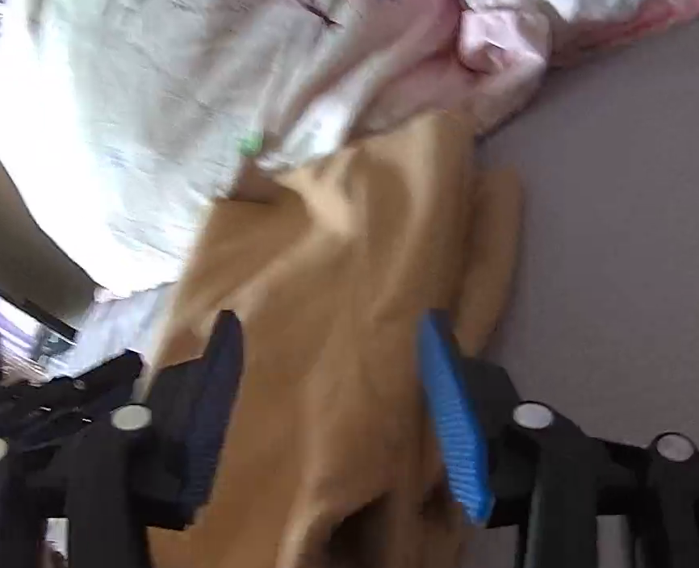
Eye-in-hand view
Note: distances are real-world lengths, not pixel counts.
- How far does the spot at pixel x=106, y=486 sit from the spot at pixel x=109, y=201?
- 0.368 metres
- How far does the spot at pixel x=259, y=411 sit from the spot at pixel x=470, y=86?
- 0.215 metres
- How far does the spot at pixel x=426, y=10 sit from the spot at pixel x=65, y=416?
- 0.311 metres
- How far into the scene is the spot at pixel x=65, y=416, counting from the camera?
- 0.236 metres
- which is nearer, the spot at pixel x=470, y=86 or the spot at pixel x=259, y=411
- the spot at pixel x=259, y=411
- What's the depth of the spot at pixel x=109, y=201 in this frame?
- 0.379 metres
